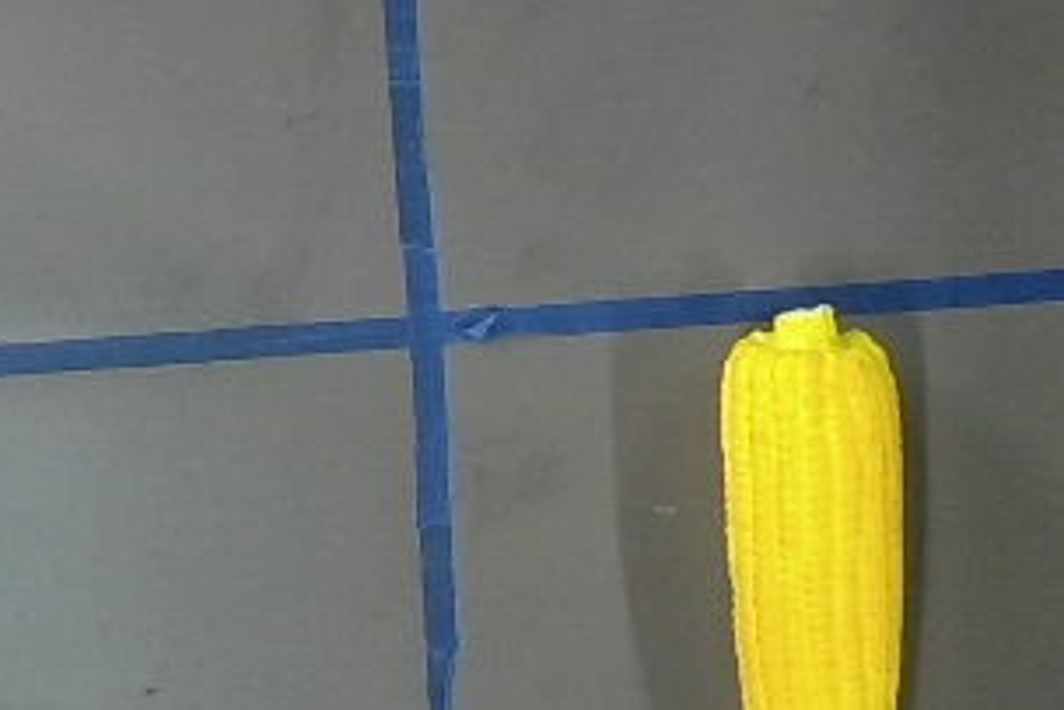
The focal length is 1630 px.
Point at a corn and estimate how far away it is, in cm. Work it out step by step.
Pixel: (810, 393)
Edge pixels: (736, 617), (901, 617)
Apparent size = 901 − 736 = 165 px
Actual size ≈ 4.6 cm
Depth = focal length × actual size / apparent size = 1630 × 4.6 / 165 = 45.4 cm
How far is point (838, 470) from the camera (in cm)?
46.0
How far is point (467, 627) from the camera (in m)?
0.510
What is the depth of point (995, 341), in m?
0.502
